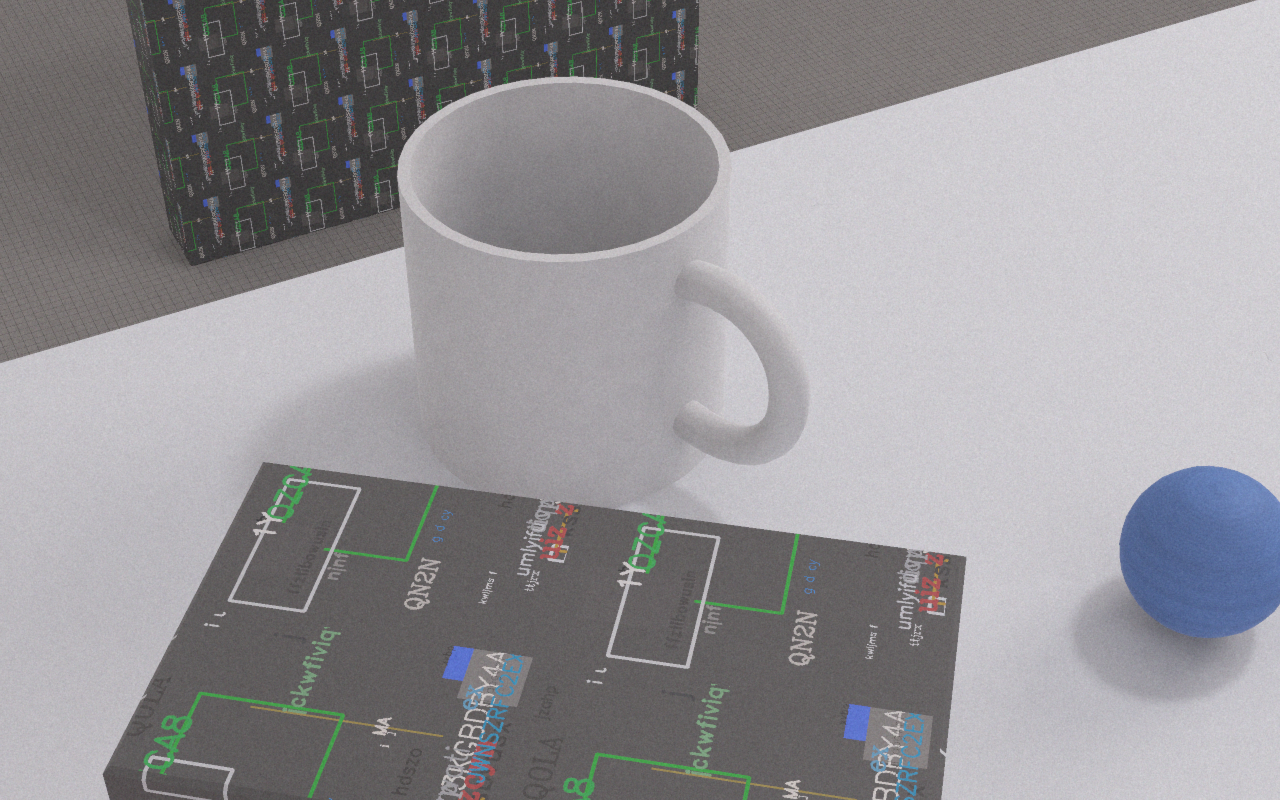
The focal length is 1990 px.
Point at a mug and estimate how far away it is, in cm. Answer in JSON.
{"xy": [583, 330], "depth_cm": 46.5}
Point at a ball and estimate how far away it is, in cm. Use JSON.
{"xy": [1204, 551], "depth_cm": 44.2}
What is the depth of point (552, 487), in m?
0.497
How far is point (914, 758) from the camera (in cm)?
24.1
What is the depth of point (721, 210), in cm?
47.4
